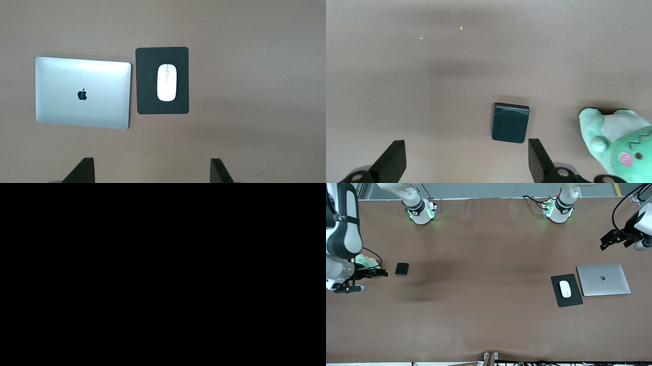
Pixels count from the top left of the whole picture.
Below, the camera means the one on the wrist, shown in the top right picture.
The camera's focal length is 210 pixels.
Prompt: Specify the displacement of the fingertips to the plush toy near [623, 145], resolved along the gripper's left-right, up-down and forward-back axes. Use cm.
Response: right: 21, down: 6, forward: 12

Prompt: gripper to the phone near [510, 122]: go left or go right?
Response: right

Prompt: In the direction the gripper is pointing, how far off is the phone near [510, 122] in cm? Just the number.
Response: 26

